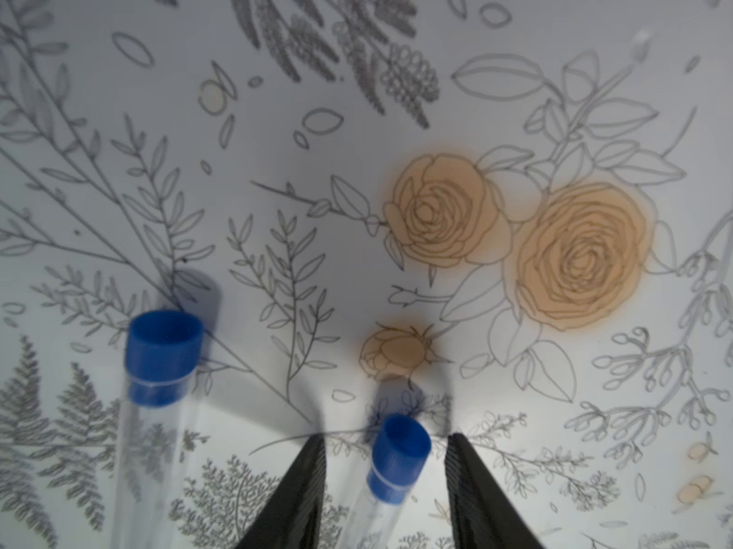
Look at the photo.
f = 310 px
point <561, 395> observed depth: 4 in.
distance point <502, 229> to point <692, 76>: 2 in.
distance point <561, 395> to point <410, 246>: 3 in.
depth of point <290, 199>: 3 in.
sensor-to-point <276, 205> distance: 3 in.
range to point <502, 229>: 3 in.
